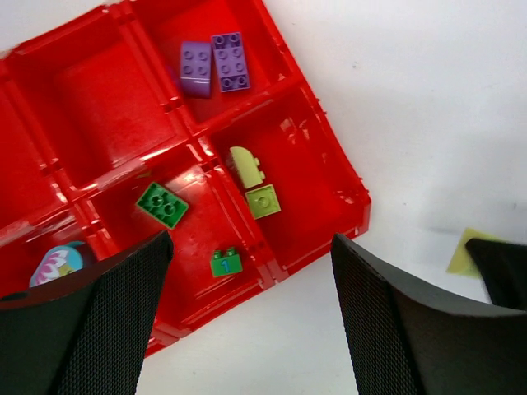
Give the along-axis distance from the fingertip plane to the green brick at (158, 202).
About 13.8 centimeters

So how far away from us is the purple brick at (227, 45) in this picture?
About 35.5 centimeters

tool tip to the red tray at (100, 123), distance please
About 29.3 centimeters

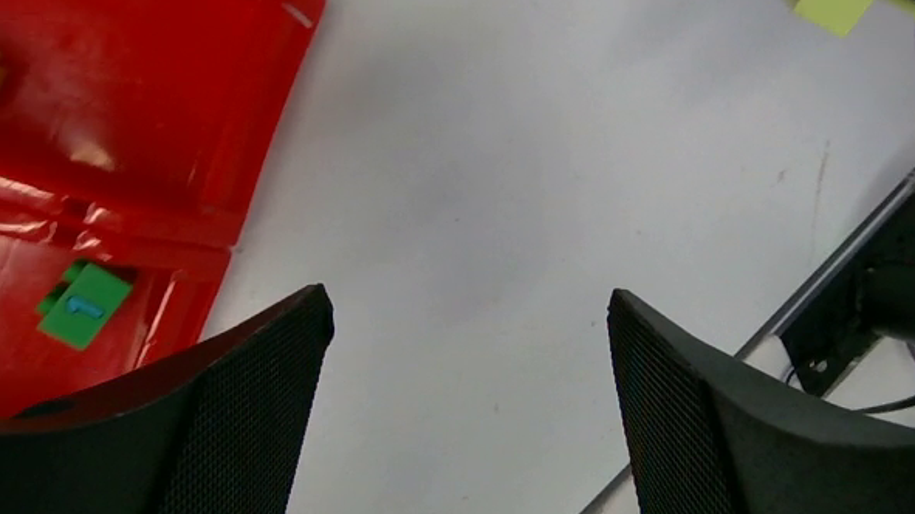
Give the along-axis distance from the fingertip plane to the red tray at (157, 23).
About 15.3 centimeters

